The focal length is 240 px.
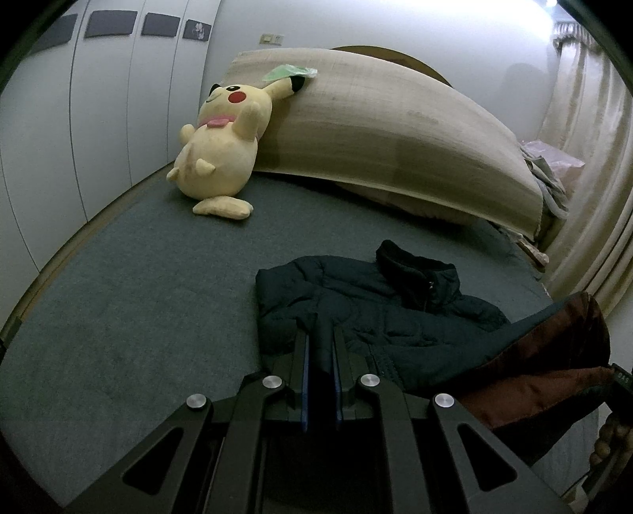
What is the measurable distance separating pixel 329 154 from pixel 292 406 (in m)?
0.571

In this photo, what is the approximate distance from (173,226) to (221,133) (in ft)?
0.624

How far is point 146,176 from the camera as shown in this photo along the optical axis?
1.112 meters

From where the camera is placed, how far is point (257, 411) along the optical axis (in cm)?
6.2

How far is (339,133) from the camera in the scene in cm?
50.0

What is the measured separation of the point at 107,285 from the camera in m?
0.254

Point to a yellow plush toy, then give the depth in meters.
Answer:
(222, 146), 0.366 meters

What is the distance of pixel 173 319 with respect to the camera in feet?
0.833

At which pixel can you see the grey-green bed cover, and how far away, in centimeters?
(139, 297), 25.8 centimeters

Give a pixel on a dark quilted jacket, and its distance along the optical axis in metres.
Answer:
[380,316], 0.290 metres

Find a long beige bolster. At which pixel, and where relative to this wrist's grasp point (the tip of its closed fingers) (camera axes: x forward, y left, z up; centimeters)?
[396,135], offset (35.2, -19.1, 35.6)

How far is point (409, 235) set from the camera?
1.797 feet

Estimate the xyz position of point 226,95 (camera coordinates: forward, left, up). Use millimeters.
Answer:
(371, 179, 356)

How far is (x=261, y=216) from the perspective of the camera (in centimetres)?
44.9

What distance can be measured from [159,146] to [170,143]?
0.110 metres

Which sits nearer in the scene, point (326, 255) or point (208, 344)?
point (208, 344)

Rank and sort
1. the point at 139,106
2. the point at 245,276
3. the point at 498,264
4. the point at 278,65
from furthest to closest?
1. the point at 139,106
2. the point at 498,264
3. the point at 278,65
4. the point at 245,276

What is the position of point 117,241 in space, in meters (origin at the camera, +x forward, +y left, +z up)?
(0.316, 0.344, 0.052)

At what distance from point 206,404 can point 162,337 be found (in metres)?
0.224

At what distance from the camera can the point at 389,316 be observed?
0.292 m
